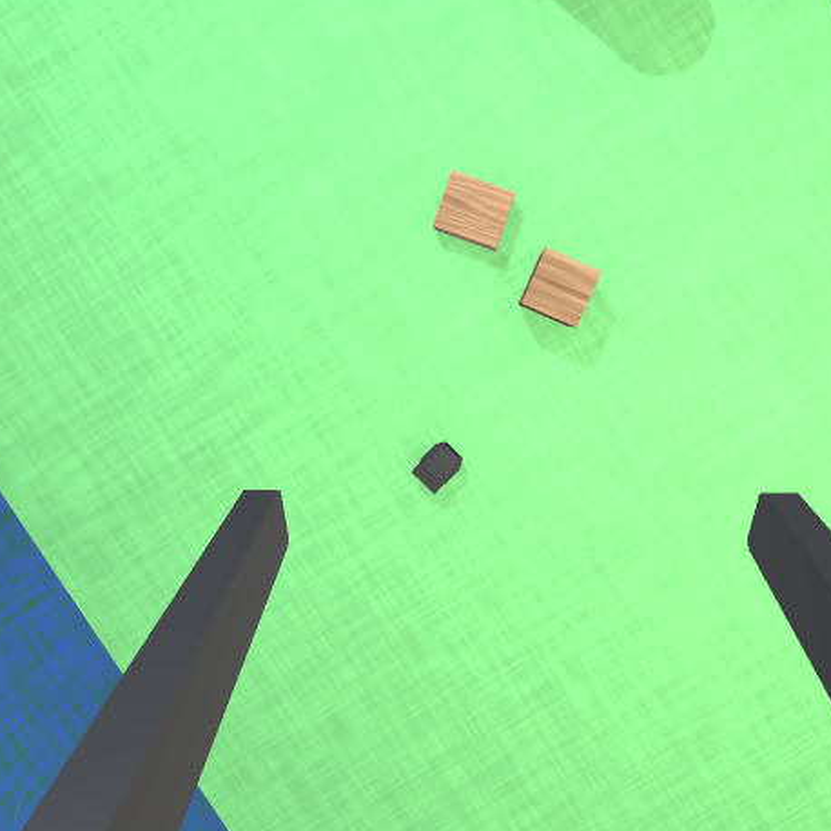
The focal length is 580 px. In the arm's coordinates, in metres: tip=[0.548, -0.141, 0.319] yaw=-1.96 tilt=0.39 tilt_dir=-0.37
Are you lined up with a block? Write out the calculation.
Block: at (559, 287)
Where the gripper would land: (492, 382)
Gap right in the picture ≈ 0.041 m
Gap up in the picture ≈ 0.064 m
Picture right, in the arm's axes = (cos(yaw), sin(yaw)) = (cos(-1.96), sin(-1.96)) = (-0.379, -0.925)
Picture up, in the arm's axes = (-sin(yaw), cos(yaw)) = (0.925, -0.379)
Move = gap right * picture right + gap up * picture up = 0.041 * (-0.379, -0.925) + 0.064 * (0.925, -0.379) = (0.044, -0.062) m
Target = tip + move = (0.548, -0.141) + (0.044, -0.062) = (0.592, -0.203) m
Length of the move = sqrt(0.044^2 + (-0.062)^2) = 0.076 m
Lined up (within 0.02 m)? 0.076 >= 0.02, so no
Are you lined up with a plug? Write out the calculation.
Plug: at (438, 467)
Where the gripper would land: (492, 382)
Gap right in the picture ≈ -0.036 m
Gap up in the picture ≈ -0.055 m
Picture right, in the arm's axes = (cos(yaw), sin(yaw)) = (cos(-1.96), sin(-1.96)) = (-0.379, -0.925)
Picture up, in the arm's axes = (-sin(yaw), cos(yaw)) = (0.925, -0.379)
Move = gap right * picture right + gap up * picture up = -0.036 * (-0.379, -0.925) + (-0.055) * (0.925, -0.379) = (-0.037, 0.054) m
Target = tip + move = (0.548, -0.141) + (-0.037, 0.054) = (0.511, -0.087) m
Length of the move = sqrt((-0.037)^2 + 0.054^2) = 0.065 m
Lined up (within 0.02 m)? 0.065 >= 0.02, so no
